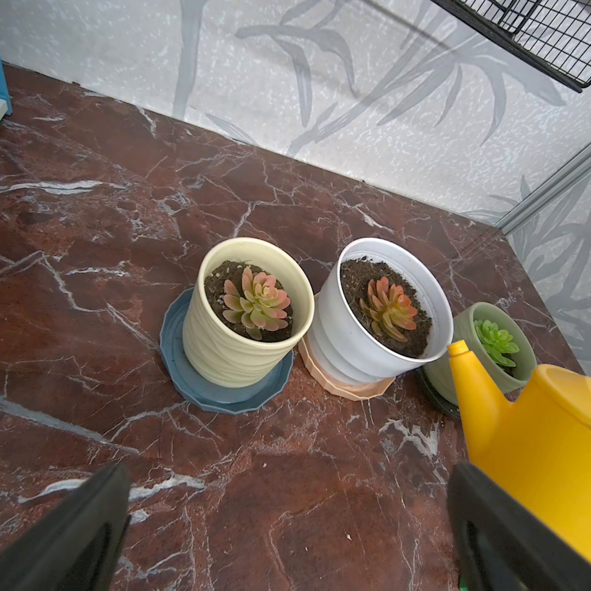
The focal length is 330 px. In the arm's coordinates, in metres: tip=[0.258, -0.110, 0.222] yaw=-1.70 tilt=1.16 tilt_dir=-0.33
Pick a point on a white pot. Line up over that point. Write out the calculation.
White pot: at (233, 360)
Spot straight below the gripper: (168, 533)
Error right in the image ≈ 0.018 m
Error up in the image ≈ 0.105 m
Image right, in the arm's axes = (cos(yaw), sin(yaw)) = (cos(-1.70), sin(-1.70)) = (-0.129, -0.992)
Image up, in the arm's axes = (-sin(yaw), cos(yaw)) = (0.992, -0.129)
Move = error right × image right + error up × image up = 0.018 × (-0.129, -0.992) + 0.105 × (0.992, -0.129) = (0.102, -0.031) m
New position = tip + move = (0.258, -0.110) + (0.102, -0.031) = (0.360, -0.141) m
Length of the move = √(0.102² + (-0.031)²) = 0.107 m
Lined up before the move (within 0.02 m)? 0.107 ≥ 0.02, so no
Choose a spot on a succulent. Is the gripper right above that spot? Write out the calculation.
Succulent: at (390, 309)
Spot straight below the gripper: (168, 533)
Error right in the image ≈ 0.161 m
Error up in the image ≈ 0.168 m
Image right, in the arm's axes = (cos(yaw), sin(yaw)) = (cos(-1.70), sin(-1.70)) = (-0.129, -0.992)
Image up, in the arm's axes = (-sin(yaw), cos(yaw)) = (0.992, -0.129)
Move = error right × image right + error up × image up = 0.161 × (-0.129, -0.992) + 0.168 × (0.992, -0.129) = (0.146, -0.181) m
New position = tip + move = (0.258, -0.110) + (0.146, -0.181) = (0.404, -0.291) m
Length of the move = √(0.146² + (-0.181)²) = 0.233 m
Lined up (within 0.02 m)? 0.233 ≥ 0.02, so no
